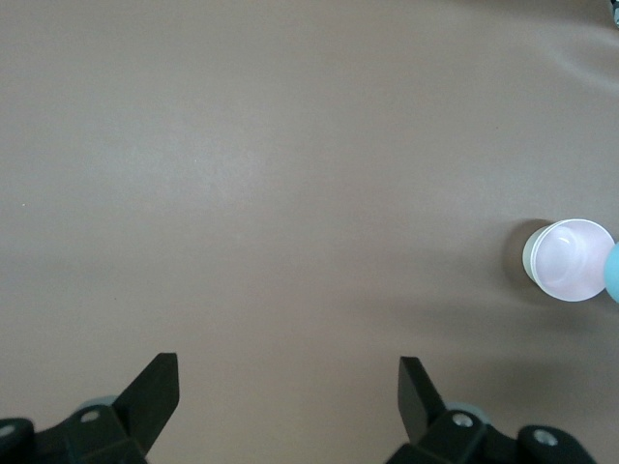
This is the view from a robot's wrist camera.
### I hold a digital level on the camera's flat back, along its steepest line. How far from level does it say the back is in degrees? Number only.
3

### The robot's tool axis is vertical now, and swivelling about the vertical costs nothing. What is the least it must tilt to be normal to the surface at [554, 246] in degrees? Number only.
8

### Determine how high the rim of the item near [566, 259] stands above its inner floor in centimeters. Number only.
3.0

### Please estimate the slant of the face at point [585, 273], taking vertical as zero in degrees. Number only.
63

